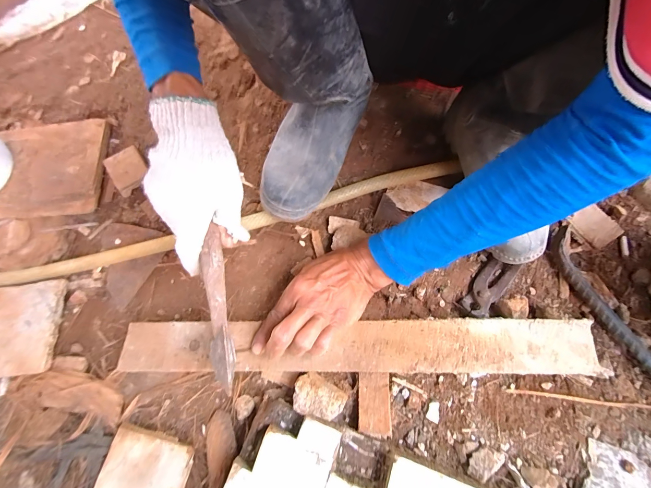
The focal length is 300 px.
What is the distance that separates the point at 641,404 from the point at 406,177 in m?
0.39

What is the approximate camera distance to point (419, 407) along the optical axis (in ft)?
1.14

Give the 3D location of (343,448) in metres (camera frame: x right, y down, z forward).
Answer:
(0.019, 0.217, 0.317)

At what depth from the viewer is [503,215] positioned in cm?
25.4

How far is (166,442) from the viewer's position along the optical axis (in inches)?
13.19

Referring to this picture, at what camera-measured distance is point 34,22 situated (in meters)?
0.55

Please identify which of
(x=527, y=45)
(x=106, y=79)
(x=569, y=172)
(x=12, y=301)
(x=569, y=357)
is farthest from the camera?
(x=106, y=79)

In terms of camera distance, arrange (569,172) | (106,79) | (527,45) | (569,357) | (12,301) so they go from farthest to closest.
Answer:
(106,79), (12,301), (569,357), (527,45), (569,172)

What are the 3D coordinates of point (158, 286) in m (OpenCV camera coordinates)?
(-0.229, 0.058, 0.411)

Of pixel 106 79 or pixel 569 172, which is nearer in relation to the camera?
pixel 569 172

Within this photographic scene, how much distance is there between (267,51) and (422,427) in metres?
0.41

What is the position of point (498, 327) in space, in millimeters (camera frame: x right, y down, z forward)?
(193, 93, 332)

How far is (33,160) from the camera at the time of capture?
0.46 m

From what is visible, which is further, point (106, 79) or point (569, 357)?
point (106, 79)

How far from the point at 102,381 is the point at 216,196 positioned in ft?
0.89

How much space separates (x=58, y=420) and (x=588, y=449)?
0.60 metres

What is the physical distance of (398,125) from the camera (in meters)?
0.48

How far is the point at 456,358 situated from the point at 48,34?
0.85 m

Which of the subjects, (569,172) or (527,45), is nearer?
(569,172)

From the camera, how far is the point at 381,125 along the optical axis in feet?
1.58

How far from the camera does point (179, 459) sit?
32.7 centimetres

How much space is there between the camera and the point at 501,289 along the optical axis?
381 mm

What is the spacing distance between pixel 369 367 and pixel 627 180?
0.27 metres
